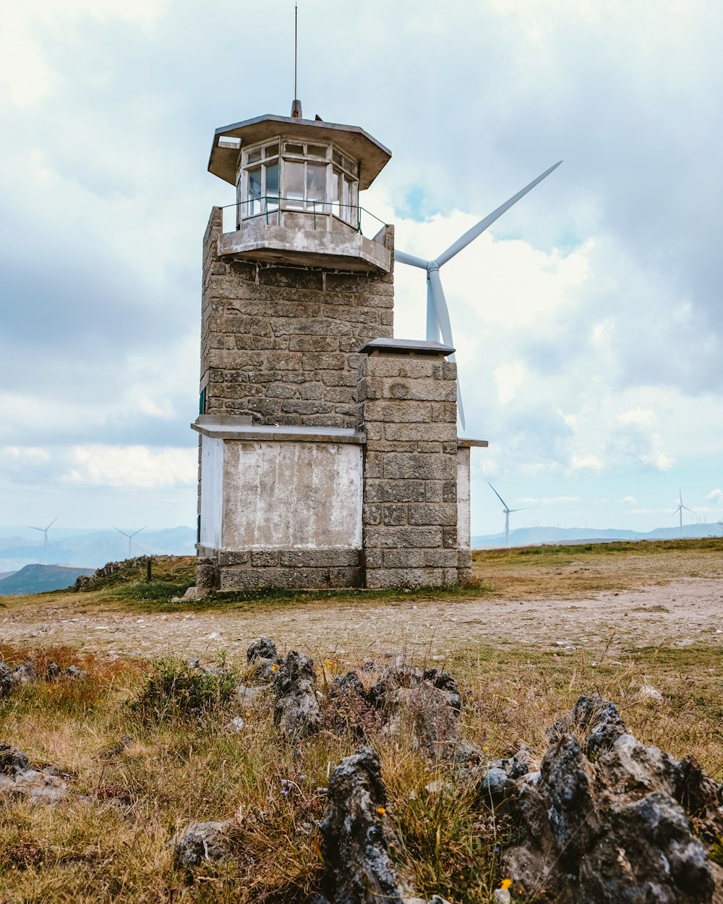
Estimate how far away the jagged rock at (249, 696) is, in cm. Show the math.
Endpoints: (235, 690), (267, 690)
True size ≈ 20.6 cm
Size in pixels = 267 - 235 = 32 px
Focal length ≈ 710 px
Distance from the camera = focal length · true size / size in pixels = 710 · 20.6 / 32 = 457.1 cm
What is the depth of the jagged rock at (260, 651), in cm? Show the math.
Endpoints: (246, 650), (277, 650)
True size ≈ 24.5 cm
Size in pixels = 277 - 246 = 31 px
Distance from the camera = focal length · true size / size in pixels = 710 · 24.5 / 31 = 561.1 cm
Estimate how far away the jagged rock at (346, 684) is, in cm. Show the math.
Endpoints: (330, 693), (366, 693)
True size ≈ 20.2 cm
Size in pixels = 366 - 330 = 36 px
Distance from the camera = focal length · true size / size in pixels = 710 · 20.2 / 36 = 398.4 cm
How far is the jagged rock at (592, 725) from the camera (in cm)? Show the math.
Endpoints: (599, 695), (552, 743)
True size ≈ 29.7 cm
Size in pixels = √((599 - 552)² + (743 - 695)²) = 67 px
Distance from the camera = focal length · true size / size in pixels = 710 · 29.7 / 67 = 314.7 cm
